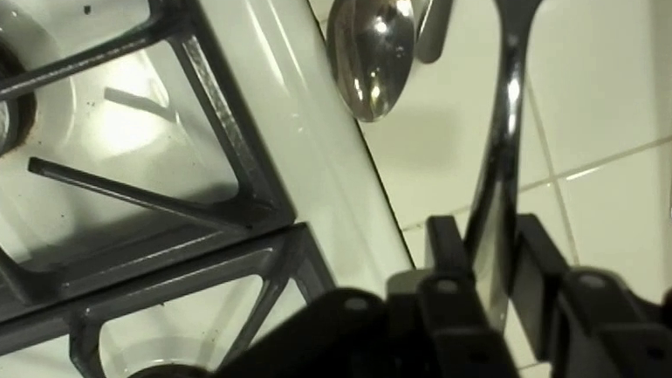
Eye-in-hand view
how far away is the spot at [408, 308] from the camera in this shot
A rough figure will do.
13 cm
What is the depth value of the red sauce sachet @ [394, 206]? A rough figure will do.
I'd need a view that shows the red sauce sachet, and this one doesn't.
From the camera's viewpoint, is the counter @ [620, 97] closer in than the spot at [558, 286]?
no
